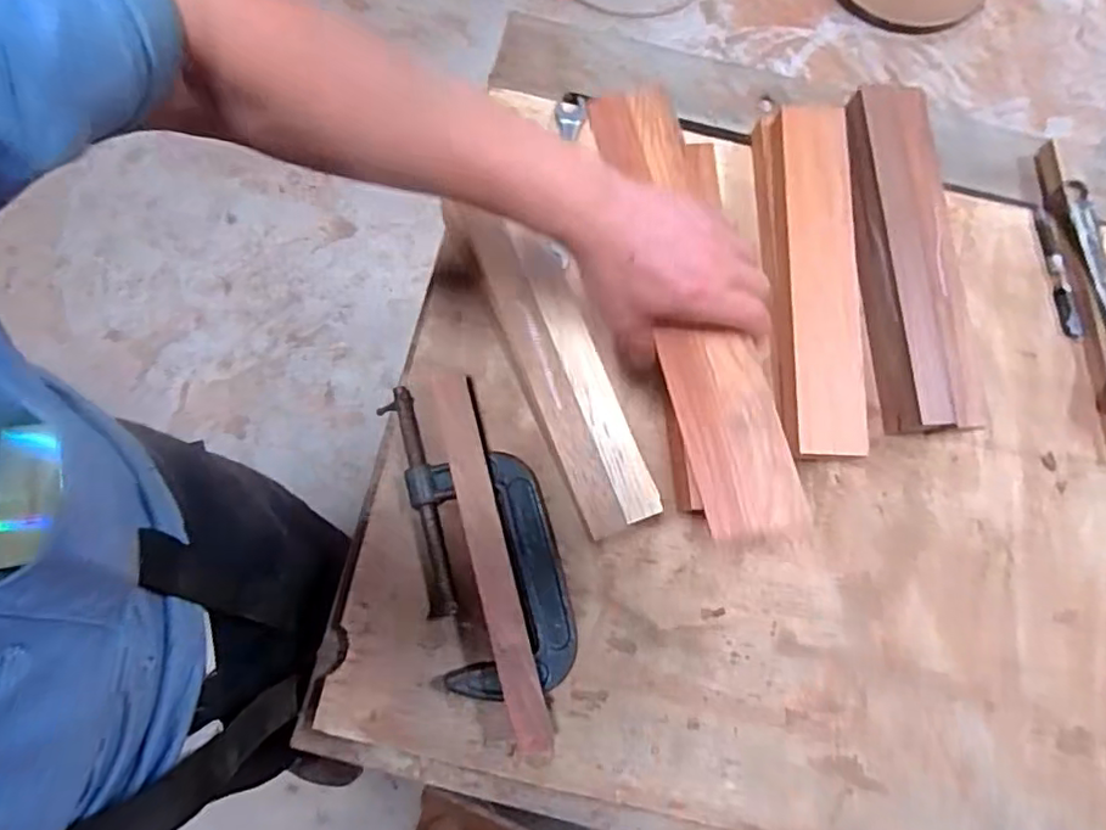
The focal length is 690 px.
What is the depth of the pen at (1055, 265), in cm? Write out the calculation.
Edges: (1039, 209), (1075, 339)
Physical size across the view ~ 13.3 cm
Apparent size = sqrt((1075 - 1039)**2 + (339 - 209)**2) = 135 px
Depth = focal length * physical size / apparent size = 690 * 13.3 / 135 = 68.0 cm
